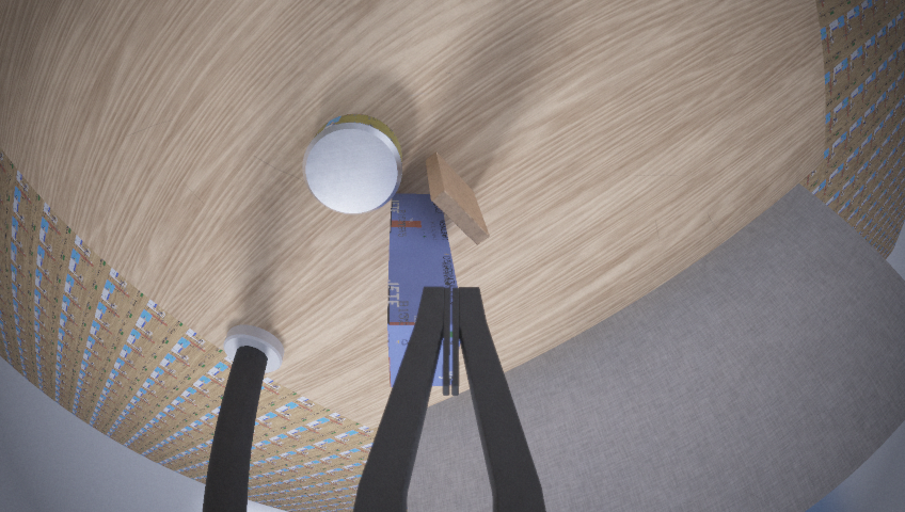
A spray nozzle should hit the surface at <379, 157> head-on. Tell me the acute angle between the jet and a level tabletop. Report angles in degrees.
90

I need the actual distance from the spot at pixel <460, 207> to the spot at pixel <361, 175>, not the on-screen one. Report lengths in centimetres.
8.8

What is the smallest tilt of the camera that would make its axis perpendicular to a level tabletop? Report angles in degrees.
39

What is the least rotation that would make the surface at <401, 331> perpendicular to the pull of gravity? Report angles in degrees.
0

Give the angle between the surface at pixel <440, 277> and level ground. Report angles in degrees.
90

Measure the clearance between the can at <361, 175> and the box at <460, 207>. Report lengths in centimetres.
2.1

